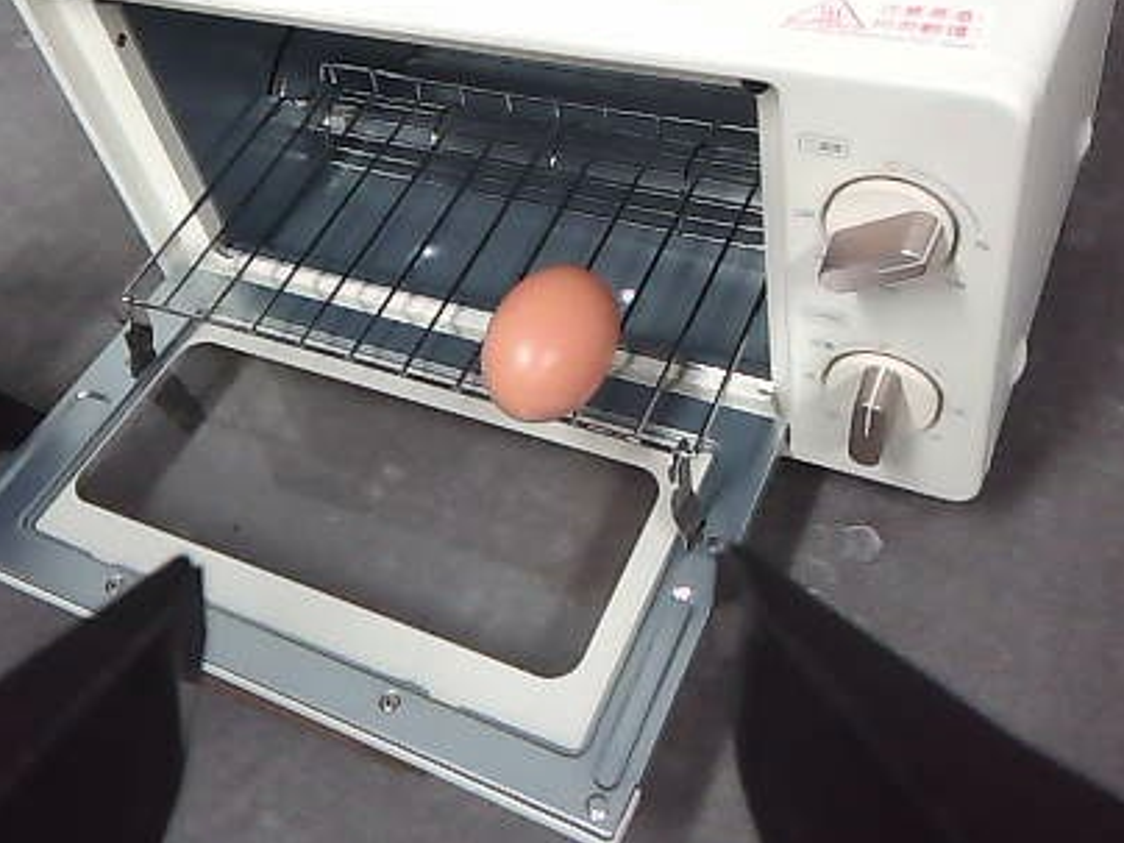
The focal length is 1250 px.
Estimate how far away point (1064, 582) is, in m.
0.432
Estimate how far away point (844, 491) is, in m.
0.474
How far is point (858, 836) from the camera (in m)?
0.087
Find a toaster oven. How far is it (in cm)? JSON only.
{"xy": [716, 15], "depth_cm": 35.2}
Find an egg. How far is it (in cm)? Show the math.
Position in the image: (555, 324)
Edge pixels: (514, 416), (586, 272)
Apparent size = √((586 − 514)² + (416 − 272)²) = 161 px
True size ≈ 5.6 cm
Depth = focal length × true size / apparent size = 1250 × 5.6 / 161 = 43.5 cm
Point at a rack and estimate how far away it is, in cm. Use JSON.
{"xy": [374, 210], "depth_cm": 61.8}
